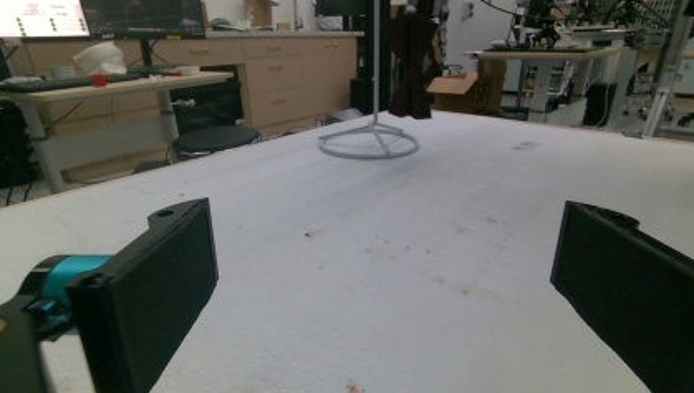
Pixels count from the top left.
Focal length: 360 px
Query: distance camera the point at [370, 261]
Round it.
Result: around 24 cm
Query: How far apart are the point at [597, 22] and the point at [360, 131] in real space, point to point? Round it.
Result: around 225 cm
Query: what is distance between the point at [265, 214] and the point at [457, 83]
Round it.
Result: around 220 cm
